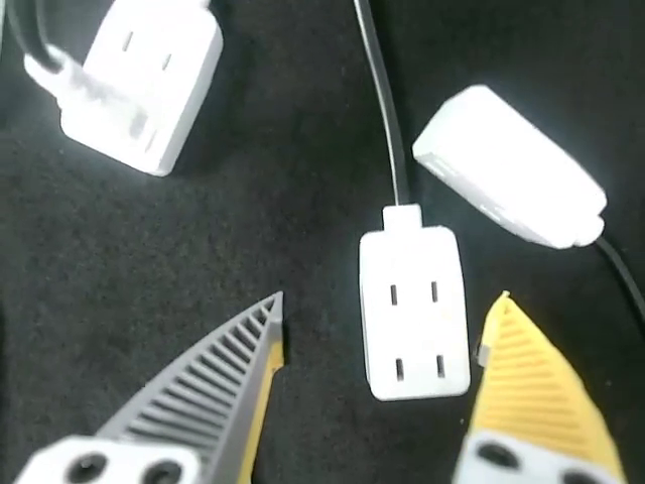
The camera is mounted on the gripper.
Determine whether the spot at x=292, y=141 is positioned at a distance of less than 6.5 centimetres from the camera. no
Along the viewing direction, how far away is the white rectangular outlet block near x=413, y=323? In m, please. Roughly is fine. The white rectangular outlet block near x=413, y=323 appears at a camera distance of 0.12 metres.
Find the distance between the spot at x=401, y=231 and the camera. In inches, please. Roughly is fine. Relative to the camera, the spot at x=401, y=231 sits at a depth of 5 inches.
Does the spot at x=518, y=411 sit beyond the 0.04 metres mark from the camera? yes
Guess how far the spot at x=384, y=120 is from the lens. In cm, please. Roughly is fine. Along the camera's viewing axis, the spot at x=384, y=120 is 15 centimetres out.
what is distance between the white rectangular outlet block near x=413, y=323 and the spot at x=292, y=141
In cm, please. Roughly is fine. From the white rectangular outlet block near x=413, y=323 to the spot at x=292, y=141 it is 7 centimetres.
